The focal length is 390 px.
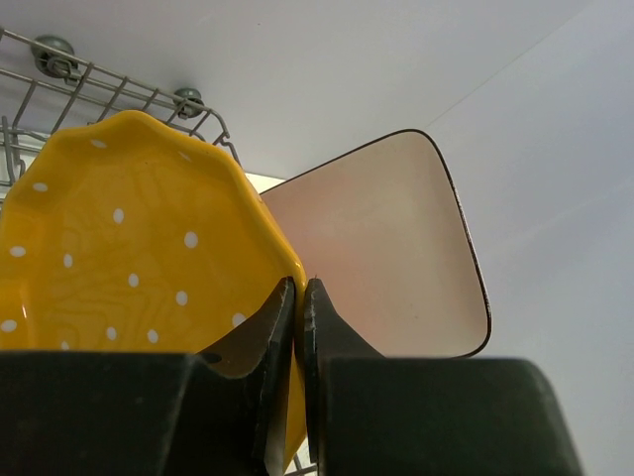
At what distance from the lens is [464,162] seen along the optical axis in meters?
0.648

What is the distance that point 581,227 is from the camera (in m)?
0.558

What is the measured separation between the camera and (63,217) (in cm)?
20.6

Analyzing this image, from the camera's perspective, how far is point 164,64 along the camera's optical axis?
1.190 feet

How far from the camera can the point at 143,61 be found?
0.350 meters

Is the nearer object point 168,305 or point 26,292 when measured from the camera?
point 168,305

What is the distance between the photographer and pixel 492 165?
2.045 ft

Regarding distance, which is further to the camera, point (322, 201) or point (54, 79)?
point (54, 79)

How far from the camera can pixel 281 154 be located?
0.575m

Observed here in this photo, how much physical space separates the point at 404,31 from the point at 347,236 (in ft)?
1.014

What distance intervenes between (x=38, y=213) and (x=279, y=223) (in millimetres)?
161

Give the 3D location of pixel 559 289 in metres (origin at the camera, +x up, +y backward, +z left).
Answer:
(-0.068, -0.574, -0.361)

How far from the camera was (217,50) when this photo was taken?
37.2 centimetres

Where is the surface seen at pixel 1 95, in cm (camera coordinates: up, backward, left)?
(11.8, -30.6, 25.2)

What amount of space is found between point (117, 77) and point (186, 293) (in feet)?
0.820

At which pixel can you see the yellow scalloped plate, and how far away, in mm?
(130, 239), 191 mm

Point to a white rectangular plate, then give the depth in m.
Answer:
[386, 258], 0.267 m

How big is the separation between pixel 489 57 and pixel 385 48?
0.204 metres

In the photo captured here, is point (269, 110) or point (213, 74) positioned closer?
point (213, 74)
